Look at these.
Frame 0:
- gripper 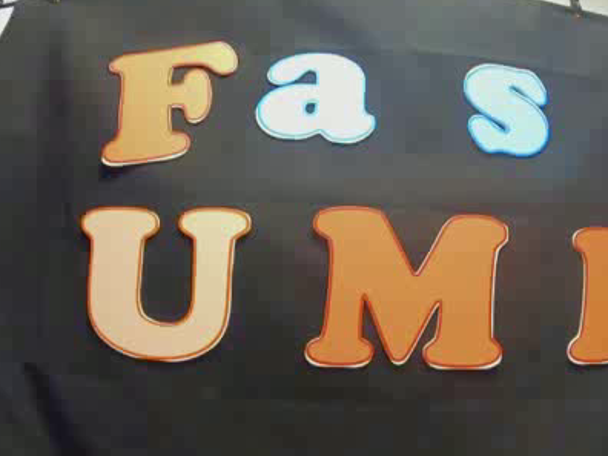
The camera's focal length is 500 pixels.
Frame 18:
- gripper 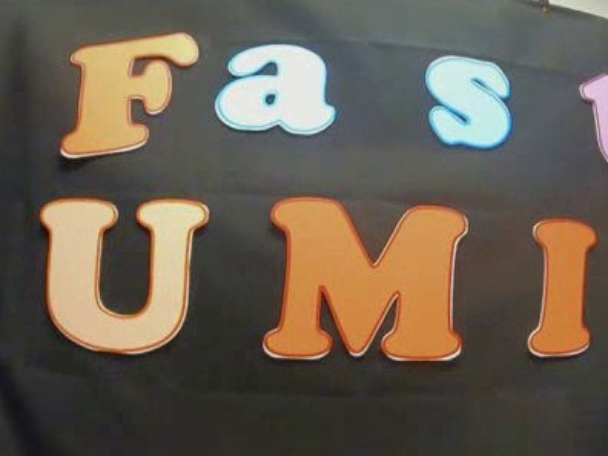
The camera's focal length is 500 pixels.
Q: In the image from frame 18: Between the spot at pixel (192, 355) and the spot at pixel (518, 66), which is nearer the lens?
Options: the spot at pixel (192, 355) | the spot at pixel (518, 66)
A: the spot at pixel (192, 355)
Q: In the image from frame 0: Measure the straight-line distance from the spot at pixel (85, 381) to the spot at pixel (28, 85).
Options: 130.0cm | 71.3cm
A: 71.3cm
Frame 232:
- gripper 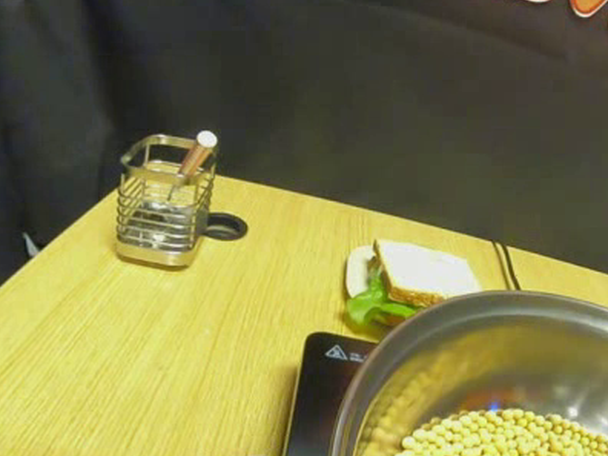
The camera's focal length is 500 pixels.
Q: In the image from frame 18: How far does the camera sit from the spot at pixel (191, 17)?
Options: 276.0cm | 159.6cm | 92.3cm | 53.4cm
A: 92.3cm
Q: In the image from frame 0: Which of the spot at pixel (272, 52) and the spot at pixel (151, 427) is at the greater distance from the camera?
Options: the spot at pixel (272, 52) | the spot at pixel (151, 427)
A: the spot at pixel (272, 52)
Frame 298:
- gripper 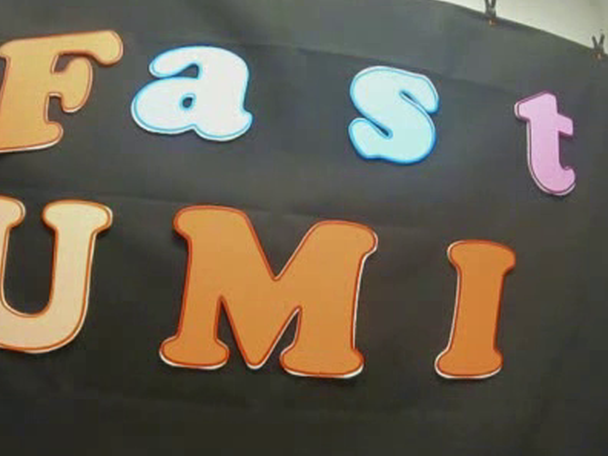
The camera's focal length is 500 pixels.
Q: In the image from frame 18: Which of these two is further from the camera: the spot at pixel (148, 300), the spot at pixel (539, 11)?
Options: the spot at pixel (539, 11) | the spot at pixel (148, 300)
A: the spot at pixel (539, 11)
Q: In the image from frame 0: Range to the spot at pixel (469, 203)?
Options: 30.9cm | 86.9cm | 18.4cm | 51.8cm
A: 86.9cm
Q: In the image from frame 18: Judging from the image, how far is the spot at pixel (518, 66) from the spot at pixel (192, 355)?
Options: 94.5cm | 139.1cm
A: 94.5cm
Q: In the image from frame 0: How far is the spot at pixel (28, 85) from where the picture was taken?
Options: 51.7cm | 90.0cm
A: 90.0cm
